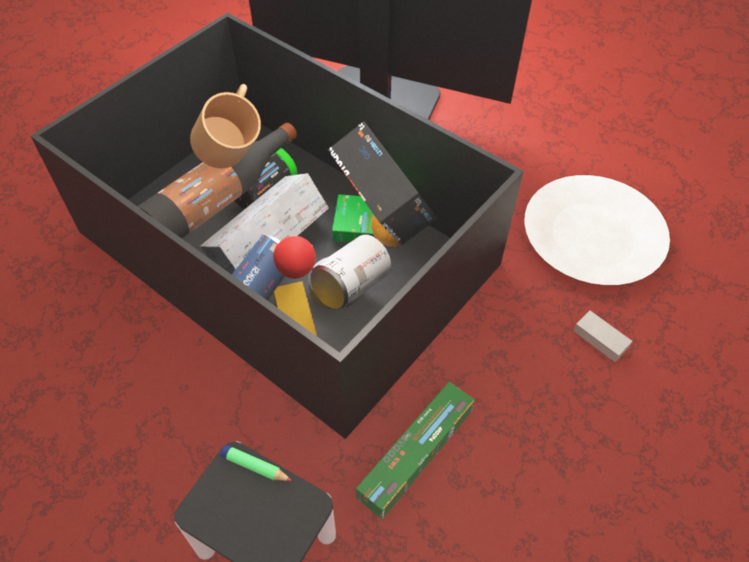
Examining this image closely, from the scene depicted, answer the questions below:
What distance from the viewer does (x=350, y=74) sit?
1469 millimetres

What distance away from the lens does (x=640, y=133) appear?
4.542ft

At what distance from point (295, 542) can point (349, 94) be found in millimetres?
687

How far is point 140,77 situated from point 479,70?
1.906ft

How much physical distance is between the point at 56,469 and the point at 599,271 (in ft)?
2.864

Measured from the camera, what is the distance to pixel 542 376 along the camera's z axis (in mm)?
1072

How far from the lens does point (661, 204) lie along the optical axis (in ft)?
4.188

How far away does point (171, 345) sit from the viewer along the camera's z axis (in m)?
1.099

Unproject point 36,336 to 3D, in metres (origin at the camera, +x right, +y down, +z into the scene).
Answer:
(-0.523, 0.085, 1.108)

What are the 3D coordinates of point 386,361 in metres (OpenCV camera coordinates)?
(0.016, 0.110, 0.974)

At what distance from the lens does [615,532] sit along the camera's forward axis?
3.075 ft

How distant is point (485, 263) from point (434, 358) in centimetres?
16.8

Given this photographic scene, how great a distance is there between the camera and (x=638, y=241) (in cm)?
121.8

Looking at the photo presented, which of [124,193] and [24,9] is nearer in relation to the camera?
[124,193]

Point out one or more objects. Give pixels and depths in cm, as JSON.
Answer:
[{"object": "monitor", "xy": [408, 43], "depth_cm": 128.9}, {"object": "box", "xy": [267, 217], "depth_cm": 113.4}]

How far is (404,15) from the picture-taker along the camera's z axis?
1.247 m

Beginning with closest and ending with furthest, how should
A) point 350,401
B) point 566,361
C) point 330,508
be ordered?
point 330,508
point 350,401
point 566,361

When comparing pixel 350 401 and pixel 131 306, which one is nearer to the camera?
pixel 350 401
